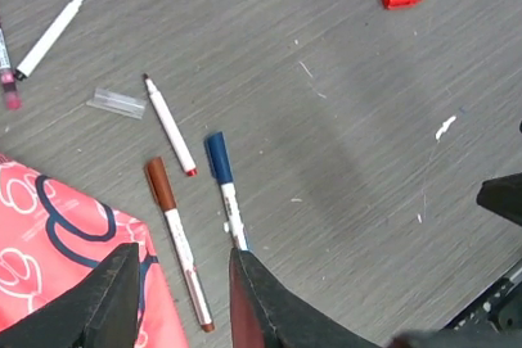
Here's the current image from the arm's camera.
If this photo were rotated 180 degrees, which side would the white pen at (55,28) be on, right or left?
right
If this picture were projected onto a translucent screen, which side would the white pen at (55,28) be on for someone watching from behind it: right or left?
right
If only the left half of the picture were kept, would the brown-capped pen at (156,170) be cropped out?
no
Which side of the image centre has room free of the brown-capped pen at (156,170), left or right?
right
